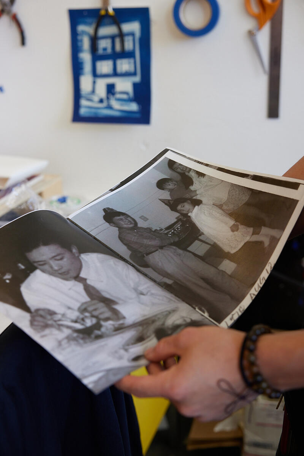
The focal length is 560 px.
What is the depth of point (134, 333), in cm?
61.8
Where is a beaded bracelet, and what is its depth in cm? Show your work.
Pixel: (252, 364)
Edge pixels: (251, 328), (260, 394)
Size in the image = sqrt((260 - 251)^2 + (394 - 328)^2) = 67 px
Actual size: about 6.7 cm
Depth = focal length * actual size / size in the image = 560 * 6.7 / 67 = 56.0 cm
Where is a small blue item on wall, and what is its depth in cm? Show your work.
Pixel: (111, 67)
Edge pixels: (113, 122), (114, 8)
Size in the image = sqrt((114 - 113)^2 + (122 - 8)^2) = 114 px
Actual size: about 26.9 cm
Depth = focal length * actual size / size in the image = 560 * 26.9 / 114 = 132.1 cm
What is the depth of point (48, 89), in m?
1.402
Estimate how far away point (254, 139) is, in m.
1.294
